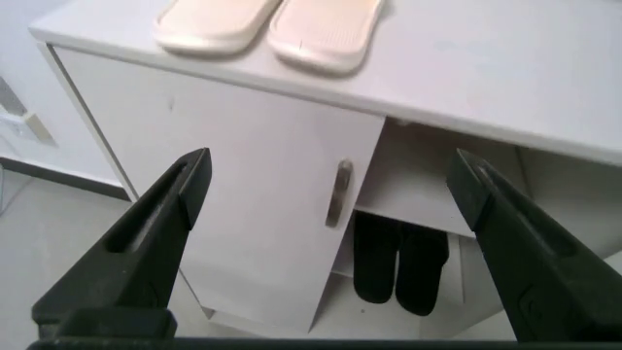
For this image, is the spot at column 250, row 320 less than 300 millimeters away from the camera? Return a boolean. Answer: false
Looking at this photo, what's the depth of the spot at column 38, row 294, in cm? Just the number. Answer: 79.2
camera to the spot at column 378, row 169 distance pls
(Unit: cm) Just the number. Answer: 45.5
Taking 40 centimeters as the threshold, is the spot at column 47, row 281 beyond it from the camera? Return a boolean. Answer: true
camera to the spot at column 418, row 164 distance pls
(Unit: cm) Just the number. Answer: 46.3
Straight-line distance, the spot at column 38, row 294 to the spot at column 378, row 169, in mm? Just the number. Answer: 904
